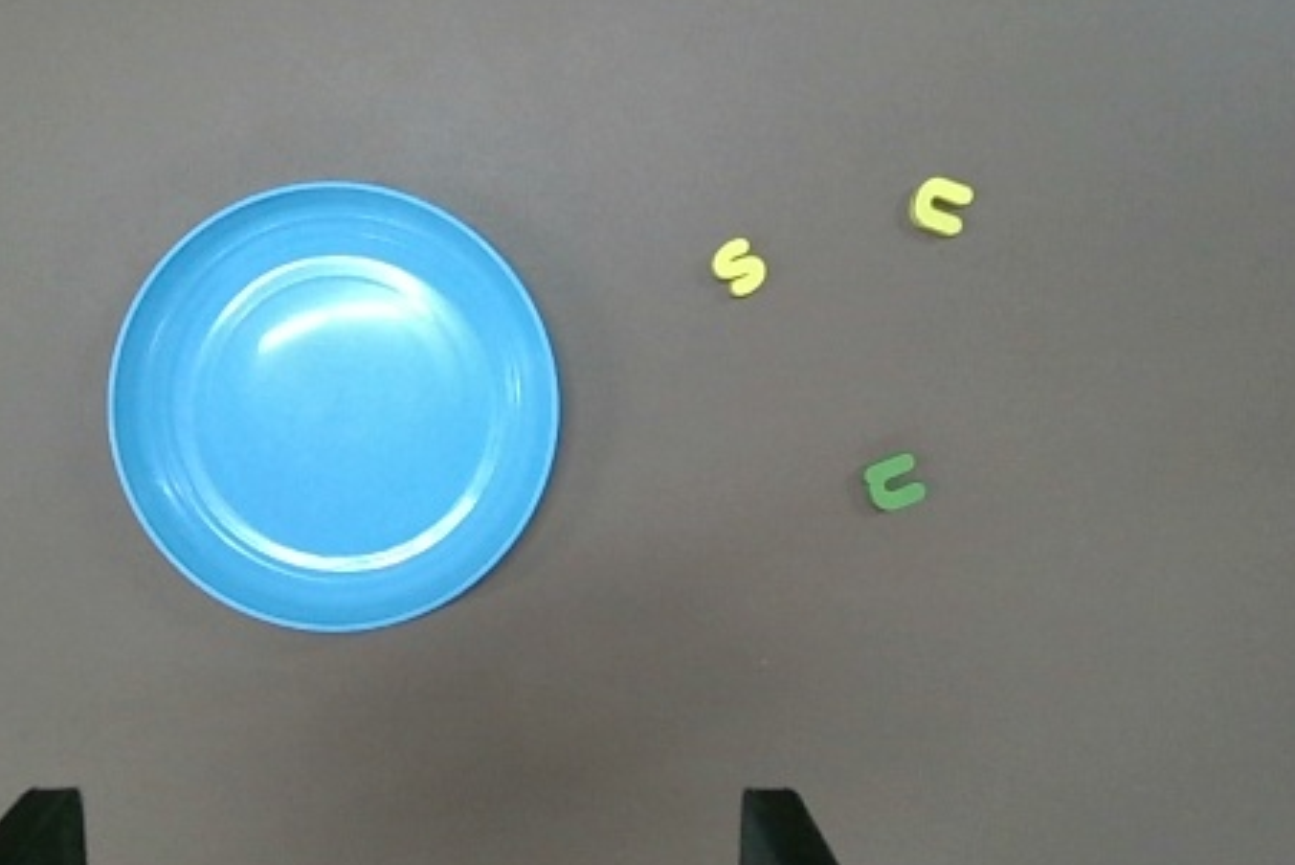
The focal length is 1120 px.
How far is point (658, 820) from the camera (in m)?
0.520
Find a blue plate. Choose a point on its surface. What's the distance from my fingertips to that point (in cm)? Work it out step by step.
Where the fingertips would meet: pixel (416, 812), depth ≈ 16.4 cm
Blue plate: pixel (334, 395), depth ≈ 50.8 cm
Ahead = object depth - fingertip depth = 50.8 - 16.4 = 34.4 cm
Right of the fingertips ≈ -5.9 cm
Down from the fingertips ≈ -6.1 cm
Total distance = √(ahead² + right² + down²) = √(34.4² + (-5.9)² + (-6.1)²) = 35.4 cm
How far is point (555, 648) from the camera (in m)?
0.517
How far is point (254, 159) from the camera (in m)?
0.509
